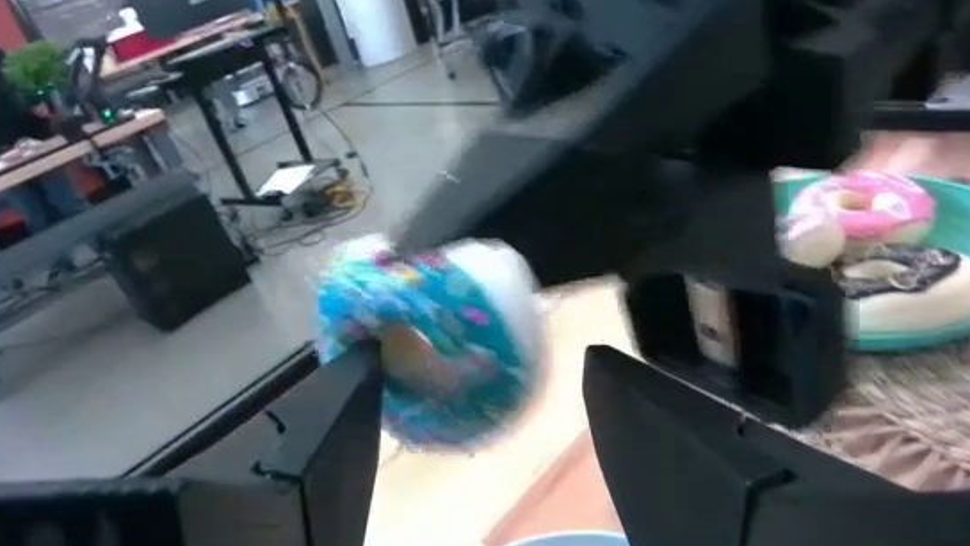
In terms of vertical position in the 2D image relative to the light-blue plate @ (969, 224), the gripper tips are further down.
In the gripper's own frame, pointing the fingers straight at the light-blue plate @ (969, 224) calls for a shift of 346 millimeters right and 47 millimeters down.
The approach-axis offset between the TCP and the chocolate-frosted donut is 206 millimeters.
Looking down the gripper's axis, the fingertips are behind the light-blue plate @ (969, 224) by 275 millimeters.
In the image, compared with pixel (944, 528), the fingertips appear higher.
